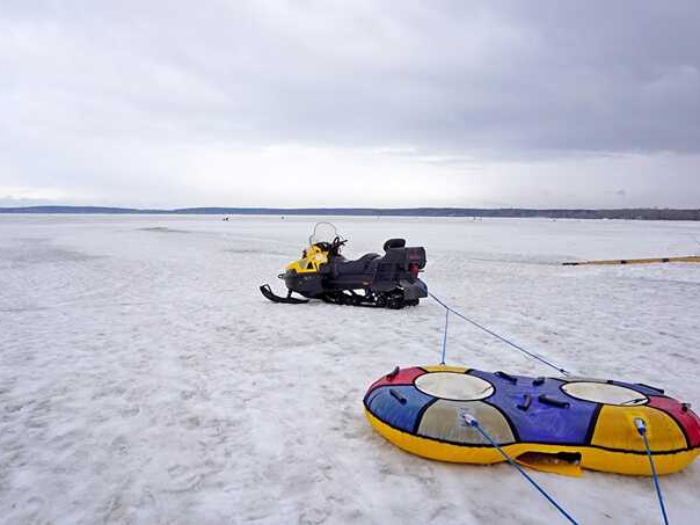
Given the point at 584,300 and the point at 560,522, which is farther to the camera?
the point at 584,300

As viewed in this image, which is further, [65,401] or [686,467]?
[65,401]

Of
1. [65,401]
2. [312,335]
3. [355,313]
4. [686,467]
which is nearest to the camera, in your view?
[686,467]

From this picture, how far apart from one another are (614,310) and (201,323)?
7474 millimetres

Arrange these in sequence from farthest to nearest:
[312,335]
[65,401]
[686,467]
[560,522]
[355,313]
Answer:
[355,313] > [312,335] > [65,401] > [686,467] > [560,522]

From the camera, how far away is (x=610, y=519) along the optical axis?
2874 mm

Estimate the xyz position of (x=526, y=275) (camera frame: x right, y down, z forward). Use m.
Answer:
(5.26, 0.39, 14.43)

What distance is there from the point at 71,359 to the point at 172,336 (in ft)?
4.77

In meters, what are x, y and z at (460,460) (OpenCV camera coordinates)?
(0.78, 1.39, 3.39)

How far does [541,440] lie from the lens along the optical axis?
338cm

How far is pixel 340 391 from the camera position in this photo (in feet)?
15.9

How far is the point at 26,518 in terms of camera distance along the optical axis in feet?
9.24

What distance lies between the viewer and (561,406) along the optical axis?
350cm

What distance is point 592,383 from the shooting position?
13.2 feet

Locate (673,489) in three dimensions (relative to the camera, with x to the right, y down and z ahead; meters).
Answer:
(2.10, 1.48, 3.17)

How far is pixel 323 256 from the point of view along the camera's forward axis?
9631 mm

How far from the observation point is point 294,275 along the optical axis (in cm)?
970

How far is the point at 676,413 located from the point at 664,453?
0.35 m

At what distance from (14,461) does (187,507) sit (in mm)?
1488

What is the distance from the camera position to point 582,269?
15606 mm

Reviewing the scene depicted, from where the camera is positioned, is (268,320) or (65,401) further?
(268,320)

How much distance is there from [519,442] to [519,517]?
22.7 inches

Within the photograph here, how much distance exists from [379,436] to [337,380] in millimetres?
1339
